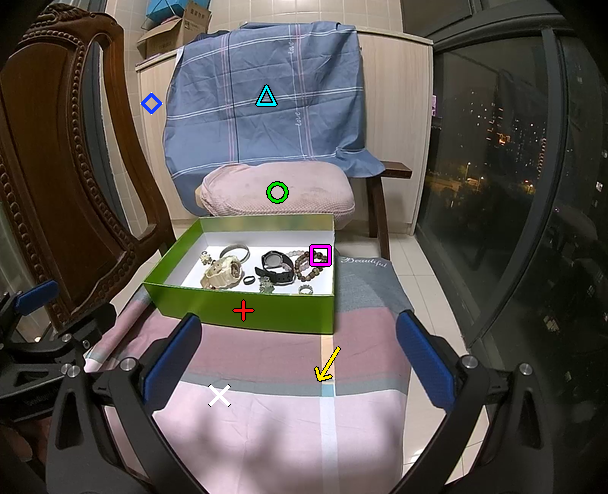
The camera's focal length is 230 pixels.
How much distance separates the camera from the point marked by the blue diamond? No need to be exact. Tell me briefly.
93 centimetres, roughly.

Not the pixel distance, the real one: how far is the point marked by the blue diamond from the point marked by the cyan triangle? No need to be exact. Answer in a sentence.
It comes to 71 centimetres.

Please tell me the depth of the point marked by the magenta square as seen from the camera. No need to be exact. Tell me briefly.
42 centimetres, roughly.

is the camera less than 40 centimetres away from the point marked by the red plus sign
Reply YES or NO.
YES.

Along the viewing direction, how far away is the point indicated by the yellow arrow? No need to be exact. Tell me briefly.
Somewhere near 24 centimetres.

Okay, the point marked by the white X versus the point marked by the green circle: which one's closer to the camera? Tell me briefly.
The point marked by the white X, I think.

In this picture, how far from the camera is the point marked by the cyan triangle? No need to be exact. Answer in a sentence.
It's 88 centimetres away.

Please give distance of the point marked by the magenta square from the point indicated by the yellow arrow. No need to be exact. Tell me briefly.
23 centimetres or so.

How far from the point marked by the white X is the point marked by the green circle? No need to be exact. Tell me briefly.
Straight line: 41 centimetres.

